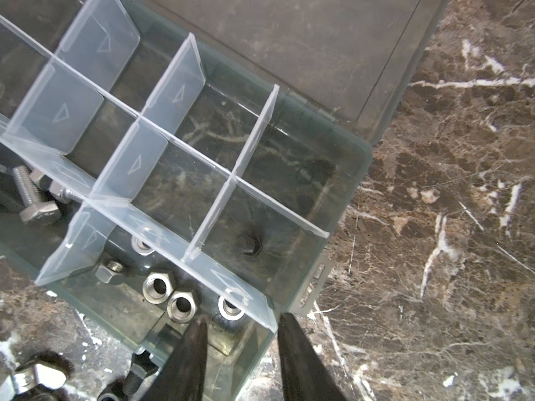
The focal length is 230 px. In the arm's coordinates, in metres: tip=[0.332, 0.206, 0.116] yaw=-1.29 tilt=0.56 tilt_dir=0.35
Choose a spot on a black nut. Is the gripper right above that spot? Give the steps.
Black nut: pixel (248, 245)
Spot straight below the gripper: (246, 271)
Error right in the image ~ 0.003 m
Error up in the image ~ 0.022 m
Image right, in the arm's axes = (cos(yaw), sin(yaw)) = (cos(-1.29), sin(-1.29)) = (0.277, -0.961)
Image up, in the arm's axes = (-sin(yaw), cos(yaw)) = (0.961, 0.277)
Move = error right * image right + error up * image up = 0.003 * (0.277, -0.961) + 0.022 * (0.961, 0.277) = (0.022, 0.003) m
Goal = tip + move = (0.332, 0.206) + (0.022, 0.003) = (0.354, 0.209) m
Length of the move = sqrt(0.022**2 + 0.003**2) = 0.022 m
Lined up (within 0.02 m)? 0.022 >= 0.02, so no
